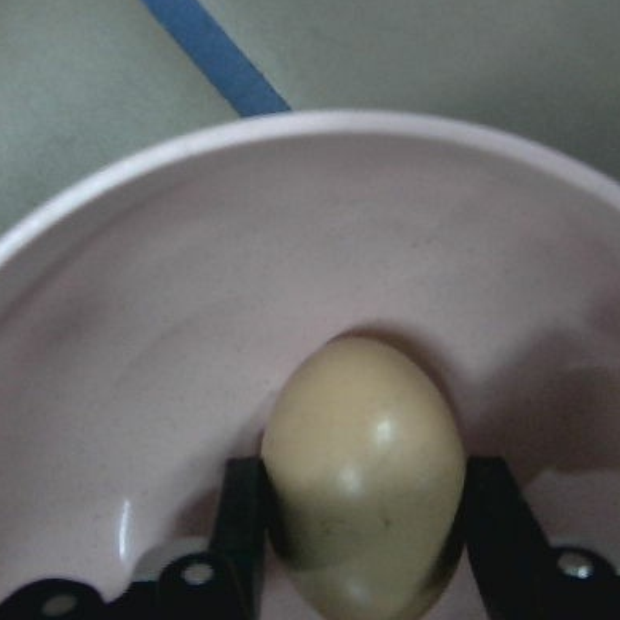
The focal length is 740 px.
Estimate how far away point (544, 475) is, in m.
0.156
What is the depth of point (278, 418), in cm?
14.6
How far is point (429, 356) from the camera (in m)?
0.165
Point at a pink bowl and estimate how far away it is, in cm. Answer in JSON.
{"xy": [54, 424], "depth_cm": 15.0}
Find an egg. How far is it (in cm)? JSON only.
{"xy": [362, 453], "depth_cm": 13.6}
